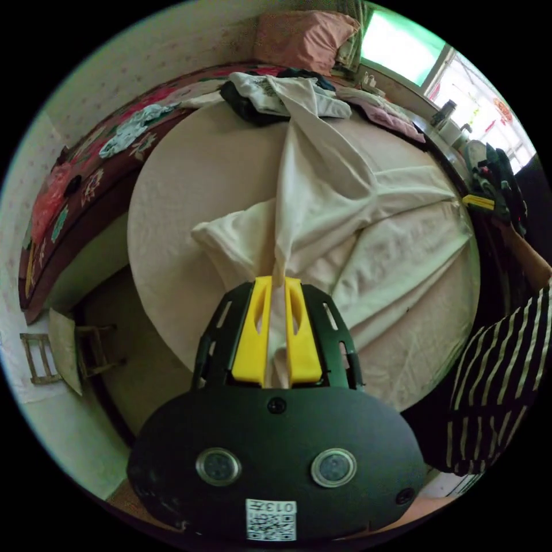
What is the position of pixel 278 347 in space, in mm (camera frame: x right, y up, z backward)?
(-1, -86, -195)

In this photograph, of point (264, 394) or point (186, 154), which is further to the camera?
point (186, 154)

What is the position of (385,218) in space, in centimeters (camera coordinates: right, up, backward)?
(17.7, 10.1, -22.2)

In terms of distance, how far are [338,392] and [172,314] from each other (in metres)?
0.217

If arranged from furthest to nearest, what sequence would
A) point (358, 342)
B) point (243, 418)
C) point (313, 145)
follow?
point (313, 145), point (358, 342), point (243, 418)

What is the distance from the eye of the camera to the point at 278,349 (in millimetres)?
195

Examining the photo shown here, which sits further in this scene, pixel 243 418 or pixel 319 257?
pixel 319 257

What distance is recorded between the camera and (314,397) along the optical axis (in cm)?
4.7

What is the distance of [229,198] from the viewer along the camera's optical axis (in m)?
0.222

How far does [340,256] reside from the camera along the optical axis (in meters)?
0.219

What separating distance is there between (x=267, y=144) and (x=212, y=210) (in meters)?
0.183

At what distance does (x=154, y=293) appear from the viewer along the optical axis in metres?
0.189

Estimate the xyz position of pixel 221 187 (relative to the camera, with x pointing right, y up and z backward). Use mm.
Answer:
(-93, 149, -225)

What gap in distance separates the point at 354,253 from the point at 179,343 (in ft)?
0.891

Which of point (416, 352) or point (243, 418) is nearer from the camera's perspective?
point (243, 418)

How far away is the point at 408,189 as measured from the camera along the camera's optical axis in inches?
9.13

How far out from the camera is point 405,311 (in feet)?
0.679

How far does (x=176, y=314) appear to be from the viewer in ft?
0.618

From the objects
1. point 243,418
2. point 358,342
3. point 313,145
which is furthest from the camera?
point 313,145

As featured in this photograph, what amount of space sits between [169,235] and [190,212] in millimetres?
47

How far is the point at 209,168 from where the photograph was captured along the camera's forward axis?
23.2 centimetres

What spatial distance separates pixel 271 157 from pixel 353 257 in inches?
8.96

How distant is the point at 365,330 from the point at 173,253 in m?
0.291
